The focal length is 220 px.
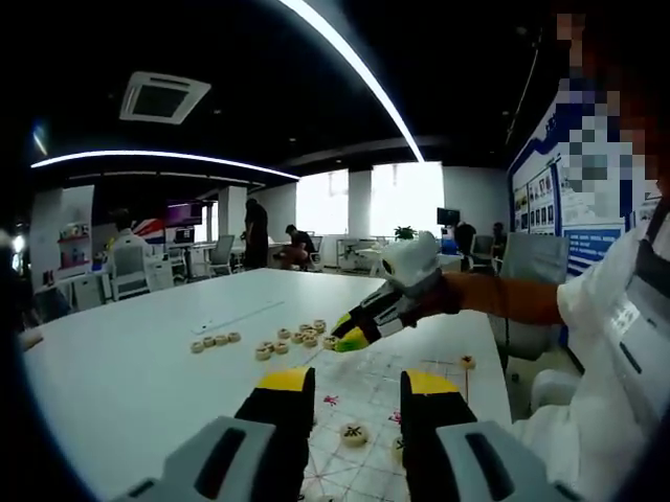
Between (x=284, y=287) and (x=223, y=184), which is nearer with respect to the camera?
(x=284, y=287)

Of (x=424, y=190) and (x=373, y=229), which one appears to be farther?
(x=373, y=229)

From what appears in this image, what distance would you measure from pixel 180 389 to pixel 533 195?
3.81 m

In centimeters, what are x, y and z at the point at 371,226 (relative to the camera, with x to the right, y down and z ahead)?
(43.1, -100.3, 491.2)

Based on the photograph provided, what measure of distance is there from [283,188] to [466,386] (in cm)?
647.8

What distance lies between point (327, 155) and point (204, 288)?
14.234 feet

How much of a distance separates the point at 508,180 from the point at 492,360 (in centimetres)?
484.0

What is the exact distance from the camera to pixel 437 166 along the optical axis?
4181 millimetres

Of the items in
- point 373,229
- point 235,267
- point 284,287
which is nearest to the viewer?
point 284,287

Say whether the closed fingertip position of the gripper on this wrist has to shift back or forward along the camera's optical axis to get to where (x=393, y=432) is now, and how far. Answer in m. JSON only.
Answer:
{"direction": "forward", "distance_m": 0.063}

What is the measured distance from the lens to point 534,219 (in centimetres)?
234.1

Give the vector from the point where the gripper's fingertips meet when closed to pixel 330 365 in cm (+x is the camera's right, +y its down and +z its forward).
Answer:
(-3.2, 9.9, 20.2)

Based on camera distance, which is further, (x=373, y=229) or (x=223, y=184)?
(x=223, y=184)

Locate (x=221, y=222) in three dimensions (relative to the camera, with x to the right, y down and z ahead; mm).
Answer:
(-3838, -1434, 5579)

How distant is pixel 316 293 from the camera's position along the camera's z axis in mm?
742

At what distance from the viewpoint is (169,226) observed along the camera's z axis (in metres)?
2.26

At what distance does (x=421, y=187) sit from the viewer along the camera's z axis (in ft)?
14.32

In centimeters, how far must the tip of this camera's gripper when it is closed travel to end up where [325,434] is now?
13.9

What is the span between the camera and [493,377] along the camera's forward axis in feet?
0.84

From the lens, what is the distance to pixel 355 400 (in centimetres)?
24.6

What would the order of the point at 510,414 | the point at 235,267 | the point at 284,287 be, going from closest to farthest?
the point at 510,414 < the point at 284,287 < the point at 235,267

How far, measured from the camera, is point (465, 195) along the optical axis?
4004mm

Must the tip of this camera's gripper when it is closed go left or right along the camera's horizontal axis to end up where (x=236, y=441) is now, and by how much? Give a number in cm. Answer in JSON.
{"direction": "left", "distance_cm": 3.3}

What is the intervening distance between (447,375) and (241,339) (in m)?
0.38

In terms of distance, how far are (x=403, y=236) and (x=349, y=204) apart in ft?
7.48

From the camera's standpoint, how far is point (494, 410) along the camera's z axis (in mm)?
189

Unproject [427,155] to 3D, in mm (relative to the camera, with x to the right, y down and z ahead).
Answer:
(1631, -2497, 4108)
